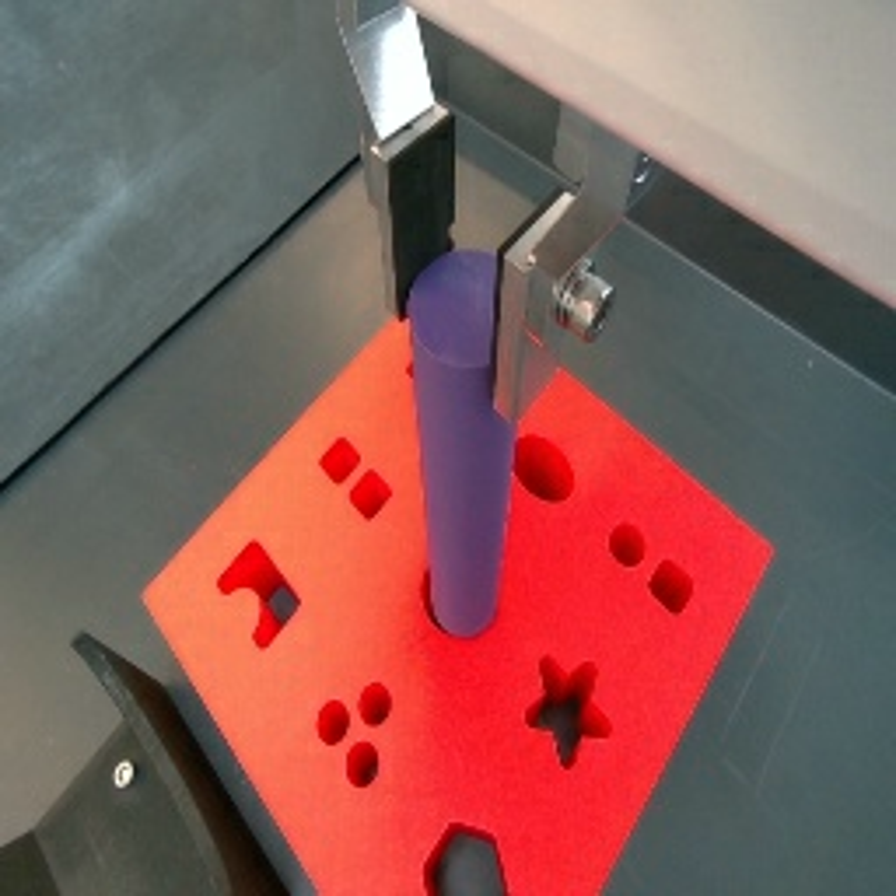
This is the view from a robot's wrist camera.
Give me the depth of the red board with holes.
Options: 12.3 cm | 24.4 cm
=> 24.4 cm
